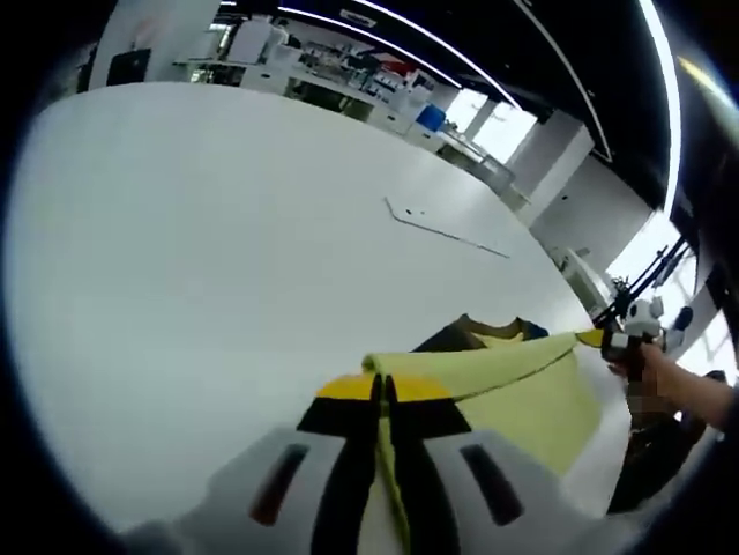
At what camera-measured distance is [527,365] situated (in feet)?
0.654

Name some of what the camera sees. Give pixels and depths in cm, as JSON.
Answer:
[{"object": "bench", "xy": [208, 290], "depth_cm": 13.7}, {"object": "yellow garment", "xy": [520, 393], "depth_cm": 17.8}]

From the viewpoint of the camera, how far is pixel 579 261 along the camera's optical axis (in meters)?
1.741

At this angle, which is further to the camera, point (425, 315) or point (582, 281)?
point (582, 281)

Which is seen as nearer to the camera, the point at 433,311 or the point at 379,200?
the point at 433,311

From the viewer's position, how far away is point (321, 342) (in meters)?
0.157

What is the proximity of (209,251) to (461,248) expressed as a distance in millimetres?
342

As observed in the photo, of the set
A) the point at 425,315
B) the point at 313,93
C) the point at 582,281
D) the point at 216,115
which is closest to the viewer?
the point at 425,315

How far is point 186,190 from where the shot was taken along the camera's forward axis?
0.180m

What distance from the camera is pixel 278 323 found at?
0.151 meters

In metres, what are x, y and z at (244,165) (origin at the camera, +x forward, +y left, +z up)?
(0.254, 0.173, 0.133)

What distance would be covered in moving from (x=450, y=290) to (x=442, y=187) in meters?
0.385

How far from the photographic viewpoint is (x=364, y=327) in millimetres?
183

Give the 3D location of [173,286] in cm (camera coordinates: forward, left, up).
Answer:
(12.3, 14.2, -1.0)

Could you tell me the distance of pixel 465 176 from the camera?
2.998 ft

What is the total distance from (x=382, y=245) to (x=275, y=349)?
0.555ft

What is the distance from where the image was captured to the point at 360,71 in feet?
14.480

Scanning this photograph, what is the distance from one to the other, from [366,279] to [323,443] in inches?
6.66
